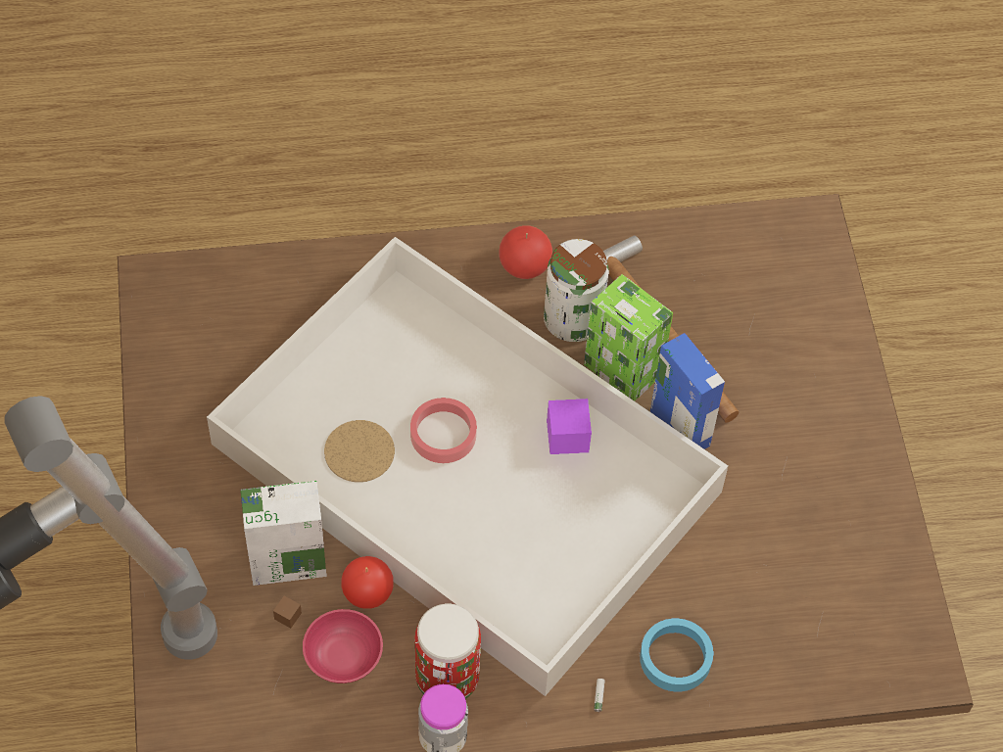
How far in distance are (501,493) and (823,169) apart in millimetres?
1501

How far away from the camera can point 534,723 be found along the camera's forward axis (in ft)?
9.043

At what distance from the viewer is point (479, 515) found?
2913 millimetres

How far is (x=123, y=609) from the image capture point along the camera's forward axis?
3.617 meters

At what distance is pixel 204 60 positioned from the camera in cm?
426.9

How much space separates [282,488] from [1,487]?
116.4 centimetres

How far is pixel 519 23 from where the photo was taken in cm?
434.7

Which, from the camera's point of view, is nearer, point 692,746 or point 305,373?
point 305,373

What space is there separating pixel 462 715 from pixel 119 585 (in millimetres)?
1169

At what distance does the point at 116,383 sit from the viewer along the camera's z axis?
385.7cm

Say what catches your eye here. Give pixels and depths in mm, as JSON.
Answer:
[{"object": "jar", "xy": [448, 649], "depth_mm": 2652}]

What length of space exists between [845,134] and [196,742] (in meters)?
2.077

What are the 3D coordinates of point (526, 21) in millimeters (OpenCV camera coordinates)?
(52, -735, 4350)

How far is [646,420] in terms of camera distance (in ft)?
9.619

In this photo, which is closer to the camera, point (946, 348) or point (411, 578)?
point (411, 578)

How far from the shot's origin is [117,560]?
366.6 cm

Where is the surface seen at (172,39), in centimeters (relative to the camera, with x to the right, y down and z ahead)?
(-67.2, -68.8, 429.6)

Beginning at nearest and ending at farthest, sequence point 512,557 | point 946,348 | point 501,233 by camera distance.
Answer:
point 512,557
point 501,233
point 946,348
